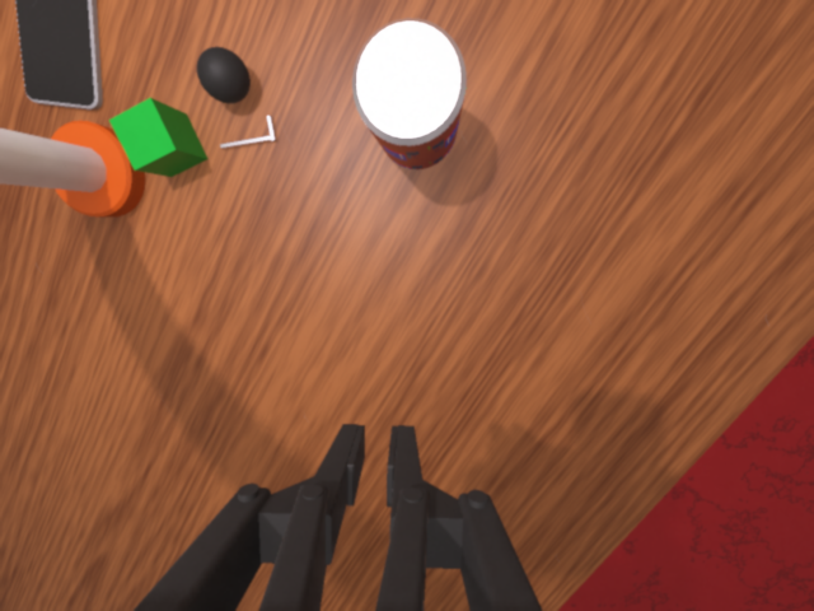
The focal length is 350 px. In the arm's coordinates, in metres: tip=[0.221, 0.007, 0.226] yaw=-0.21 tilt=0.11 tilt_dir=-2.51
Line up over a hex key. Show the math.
Hex key: pixel (255, 139)
Where the gripper would land: (417, 299)
Offset right in the picture ~ -0.162 m
Offset up in the picture ~ 0.153 m
Picture right, in the arm's axes = (cos(yaw), sin(yaw)) = (cos(-0.21), sin(-0.21)) = (0.978, -0.208)
Picture up, in the arm's axes = (-sin(yaw), cos(yaw)) = (0.208, 0.978)
Move = offset right * picture right + offset up * picture up = -0.162 * (0.978, -0.208) + 0.153 * (0.208, 0.978) = (-0.127, 0.183) m
Target = tip + move = (0.221, 0.007) + (-0.127, 0.183) = (0.094, 0.190) m
Distance to move = sqrt((-0.127)**2 + 0.183**2) = 0.223 m
Lined up already (within 0.02 m)? 0.223 >= 0.02, so no
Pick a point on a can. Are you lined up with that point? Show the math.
Can: pixel (411, 91)
Where the gripper would land: (417, 299)
Offset right in the picture ~ -0.003 m
Offset up in the picture ~ 0.158 m
Picture right, in the arm's axes = (cos(yaw), sin(yaw)) = (cos(-0.21), sin(-0.21)) = (0.978, -0.208)
Picture up, in the arm's axes = (-sin(yaw), cos(yaw)) = (0.208, 0.978)
Move = offset right * picture right + offset up * picture up = -0.003 * (0.978, -0.208) + 0.158 * (0.208, 0.978) = (0.030, 0.155) m
Target = tip + move = (0.221, 0.007) + (0.030, 0.155) = (0.251, 0.162) m
Distance to move = sqrt(0.030**2 + 0.155**2) = 0.158 m
Lined up (within 0.02 m)? 0.158 >= 0.02, so no
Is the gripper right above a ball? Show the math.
Ball: pixel (223, 75)
Where the gripper would land: (417, 299)
Offset right in the picture ~ -0.168 m
Offset up in the picture ~ 0.195 m
Picture right, in the arm's axes = (cos(yaw), sin(yaw)) = (cos(-0.21), sin(-0.21)) = (0.978, -0.208)
Picture up, in the arm's axes = (-sin(yaw), cos(yaw)) = (0.208, 0.978)
Move = offset right * picture right + offset up * picture up = -0.168 * (0.978, -0.208) + 0.195 * (0.208, 0.978) = (-0.124, 0.226) m
Target = tip + move = (0.221, 0.007) + (-0.124, 0.226) = (0.097, 0.233) m
Distance to move = sqrt((-0.124)**2 + 0.226**2) = 0.258 m
Lined up (within 0.02 m)? 0.258 >= 0.02, so no
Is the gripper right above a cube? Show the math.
Cube: pixel (158, 139)
Where the gripper would land: (417, 299)
Offset right in the picture ~ -0.230 m
Offset up in the picture ~ 0.143 m
Picture right, in the arm's axes = (cos(yaw), sin(yaw)) = (cos(-0.21), sin(-0.21)) = (0.978, -0.208)
Picture up, in the arm's axes = (-sin(yaw), cos(yaw)) = (0.208, 0.978)
Move = offset right * picture right + offset up * picture up = -0.230 * (0.978, -0.208) + 0.143 * (0.208, 0.978) = (-0.195, 0.188) m
Target = tip + move = (0.221, 0.007) + (-0.195, 0.188) = (0.026, 0.195) m
Distance to move = sqrt((-0.195)**2 + 0.188**2) = 0.271 m
Lined up (within 0.02 m)? 0.271 >= 0.02, so no
